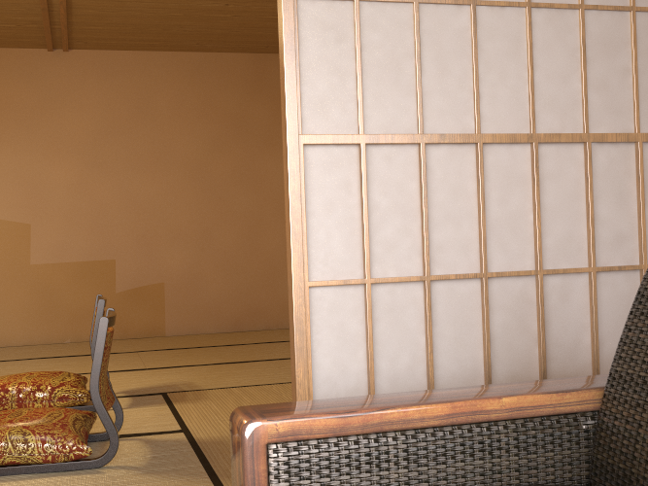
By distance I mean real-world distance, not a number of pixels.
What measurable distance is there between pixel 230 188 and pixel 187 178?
0.39 m

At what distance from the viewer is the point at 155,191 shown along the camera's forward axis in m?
7.51

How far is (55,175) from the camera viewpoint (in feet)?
23.9

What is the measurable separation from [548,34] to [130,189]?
4.90m

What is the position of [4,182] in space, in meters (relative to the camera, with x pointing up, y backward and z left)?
(0.51, -7.17, 2.68)

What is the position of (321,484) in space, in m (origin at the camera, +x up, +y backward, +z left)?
(-0.37, -1.32, 0.00)

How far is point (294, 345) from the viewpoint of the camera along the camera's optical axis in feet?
5.70

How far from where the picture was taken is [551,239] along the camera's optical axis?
3026 mm

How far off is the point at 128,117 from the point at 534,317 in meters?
5.51

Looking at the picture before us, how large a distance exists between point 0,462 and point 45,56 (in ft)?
16.4

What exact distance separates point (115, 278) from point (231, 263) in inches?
40.4

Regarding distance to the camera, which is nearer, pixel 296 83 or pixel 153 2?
pixel 296 83

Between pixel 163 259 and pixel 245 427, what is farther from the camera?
pixel 163 259

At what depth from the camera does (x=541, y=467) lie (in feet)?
4.67

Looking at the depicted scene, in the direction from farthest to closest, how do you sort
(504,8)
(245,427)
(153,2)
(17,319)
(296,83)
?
1. (17,319)
2. (153,2)
3. (504,8)
4. (296,83)
5. (245,427)

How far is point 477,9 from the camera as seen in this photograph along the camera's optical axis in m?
3.12

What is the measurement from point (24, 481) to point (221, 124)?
5083 mm

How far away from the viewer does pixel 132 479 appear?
9.62 ft

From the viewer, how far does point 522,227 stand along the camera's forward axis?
297cm

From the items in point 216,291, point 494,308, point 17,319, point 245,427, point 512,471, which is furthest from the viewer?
point 216,291

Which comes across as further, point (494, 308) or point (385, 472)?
point (494, 308)

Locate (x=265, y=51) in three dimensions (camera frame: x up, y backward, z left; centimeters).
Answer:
(172, -769, 52)

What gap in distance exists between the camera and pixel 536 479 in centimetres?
142
